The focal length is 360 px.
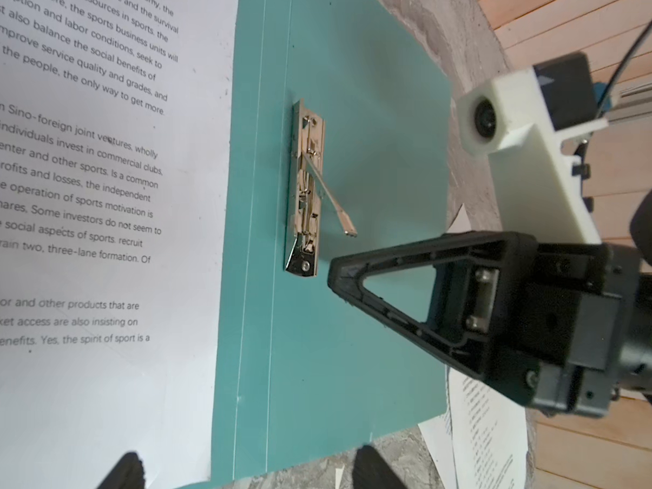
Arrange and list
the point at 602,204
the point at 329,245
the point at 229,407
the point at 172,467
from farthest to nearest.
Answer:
the point at 602,204 → the point at 329,245 → the point at 229,407 → the point at 172,467

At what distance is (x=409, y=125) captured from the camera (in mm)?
346

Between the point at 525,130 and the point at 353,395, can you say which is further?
the point at 353,395

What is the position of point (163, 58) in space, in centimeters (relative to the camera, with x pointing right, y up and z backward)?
(-7.5, 8.0, -15.8)

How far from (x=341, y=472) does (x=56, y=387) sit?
203 millimetres

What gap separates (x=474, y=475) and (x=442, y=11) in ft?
1.537

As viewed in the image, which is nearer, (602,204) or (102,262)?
(102,262)

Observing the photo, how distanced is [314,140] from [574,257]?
140 millimetres

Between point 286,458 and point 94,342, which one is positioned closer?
point 94,342

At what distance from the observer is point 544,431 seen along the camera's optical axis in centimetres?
71.2

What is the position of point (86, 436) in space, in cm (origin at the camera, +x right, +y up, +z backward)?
(-9.4, -7.1, -12.3)

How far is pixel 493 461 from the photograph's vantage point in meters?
0.496

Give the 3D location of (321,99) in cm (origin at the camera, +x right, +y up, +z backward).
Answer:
(-0.6, 8.9, -24.9)

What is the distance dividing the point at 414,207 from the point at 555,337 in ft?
0.629

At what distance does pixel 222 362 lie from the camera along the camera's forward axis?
0.176m

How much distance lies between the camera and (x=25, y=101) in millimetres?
113

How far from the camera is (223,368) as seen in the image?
176 mm

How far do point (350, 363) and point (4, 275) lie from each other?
0.693 ft

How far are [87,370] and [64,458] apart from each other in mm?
31

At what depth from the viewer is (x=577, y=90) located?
19.3cm

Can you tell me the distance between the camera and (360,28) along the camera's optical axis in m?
0.290

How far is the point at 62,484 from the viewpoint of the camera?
0.116m

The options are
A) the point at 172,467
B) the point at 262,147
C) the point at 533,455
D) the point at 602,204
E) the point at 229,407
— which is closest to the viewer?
the point at 172,467
